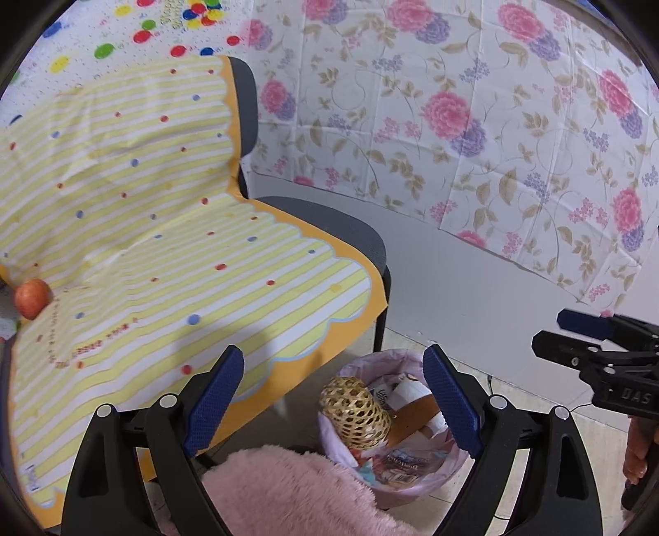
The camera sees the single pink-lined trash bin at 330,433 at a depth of 33 cm.
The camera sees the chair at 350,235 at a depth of 38 cm.
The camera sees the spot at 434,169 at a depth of 50 cm.
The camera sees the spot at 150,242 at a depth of 37 cm.
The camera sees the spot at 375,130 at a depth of 52 cm.
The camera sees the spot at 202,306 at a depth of 25 cm.
